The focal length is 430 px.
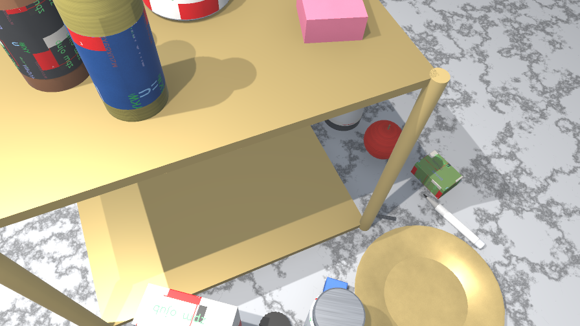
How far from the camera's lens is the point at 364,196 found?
67.9 centimetres

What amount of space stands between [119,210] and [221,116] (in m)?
0.37

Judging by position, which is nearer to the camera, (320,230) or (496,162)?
(320,230)

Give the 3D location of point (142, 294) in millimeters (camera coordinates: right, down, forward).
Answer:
(-197, 176, 572)

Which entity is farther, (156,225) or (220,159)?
(220,159)

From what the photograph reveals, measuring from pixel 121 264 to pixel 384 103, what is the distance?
20.12 inches

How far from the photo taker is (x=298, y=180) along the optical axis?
67.5 centimetres

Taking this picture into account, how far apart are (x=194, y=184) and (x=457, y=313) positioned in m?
0.42

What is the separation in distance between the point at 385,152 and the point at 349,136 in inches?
3.25

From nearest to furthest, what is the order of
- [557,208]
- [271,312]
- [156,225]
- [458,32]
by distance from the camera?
[271,312], [156,225], [557,208], [458,32]

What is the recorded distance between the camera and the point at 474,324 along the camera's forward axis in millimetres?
577

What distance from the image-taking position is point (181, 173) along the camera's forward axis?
67.1cm

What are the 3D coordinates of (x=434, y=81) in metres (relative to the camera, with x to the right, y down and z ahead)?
(0.124, -0.070, 0.370)

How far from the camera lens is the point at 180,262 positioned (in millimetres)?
597

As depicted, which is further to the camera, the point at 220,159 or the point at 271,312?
the point at 220,159

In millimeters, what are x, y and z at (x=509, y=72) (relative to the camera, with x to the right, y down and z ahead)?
(430, -177, 838)

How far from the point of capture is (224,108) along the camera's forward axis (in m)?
0.34

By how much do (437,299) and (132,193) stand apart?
0.47 meters

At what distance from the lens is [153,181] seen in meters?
0.66

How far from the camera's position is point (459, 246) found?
0.63m

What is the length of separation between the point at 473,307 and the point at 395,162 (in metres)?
0.26

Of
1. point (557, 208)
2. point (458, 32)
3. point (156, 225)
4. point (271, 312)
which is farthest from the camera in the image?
point (458, 32)

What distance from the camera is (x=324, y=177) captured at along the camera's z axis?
26.79 inches
